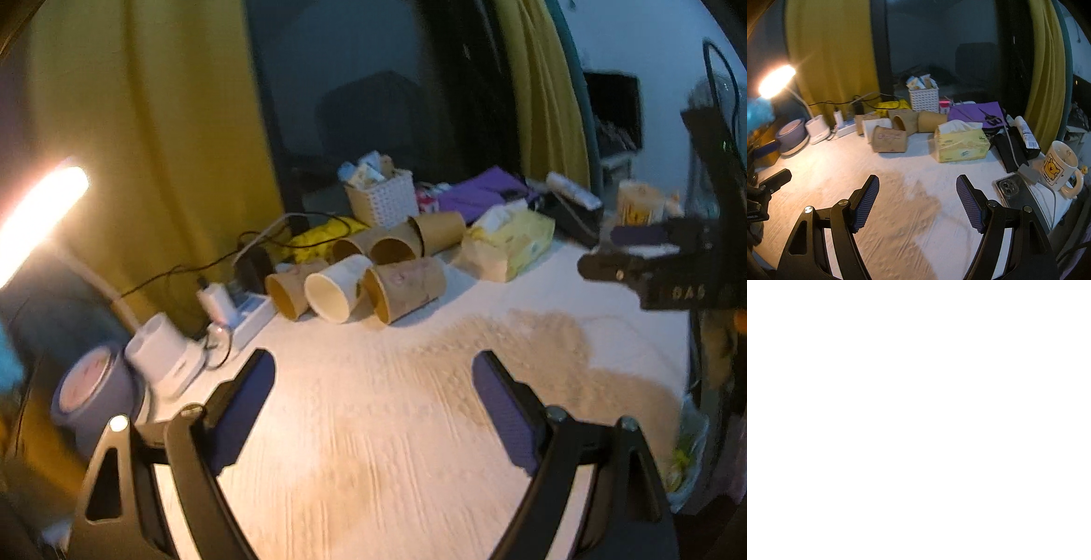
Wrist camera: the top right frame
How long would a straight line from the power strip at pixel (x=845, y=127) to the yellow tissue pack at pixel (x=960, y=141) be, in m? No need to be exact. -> 0.40
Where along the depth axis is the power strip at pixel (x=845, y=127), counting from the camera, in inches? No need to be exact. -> 17
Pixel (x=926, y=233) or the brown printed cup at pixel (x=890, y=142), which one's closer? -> pixel (x=926, y=233)
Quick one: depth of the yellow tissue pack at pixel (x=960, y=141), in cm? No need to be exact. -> 28
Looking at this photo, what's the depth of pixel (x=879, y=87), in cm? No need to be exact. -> 48
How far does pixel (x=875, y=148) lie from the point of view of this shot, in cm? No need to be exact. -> 32
